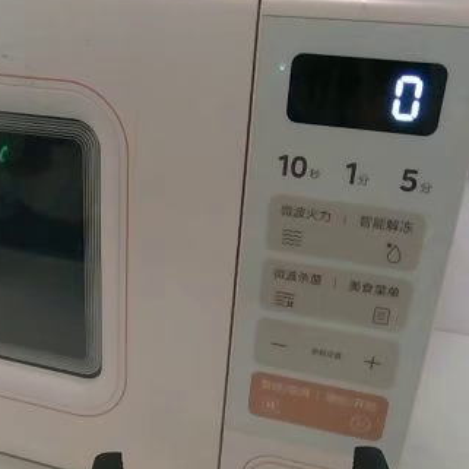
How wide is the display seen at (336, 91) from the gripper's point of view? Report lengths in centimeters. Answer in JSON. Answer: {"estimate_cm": 2.4}
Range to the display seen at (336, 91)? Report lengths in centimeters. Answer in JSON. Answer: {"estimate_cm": 20.3}
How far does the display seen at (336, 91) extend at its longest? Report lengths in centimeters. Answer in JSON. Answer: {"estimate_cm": 5.2}
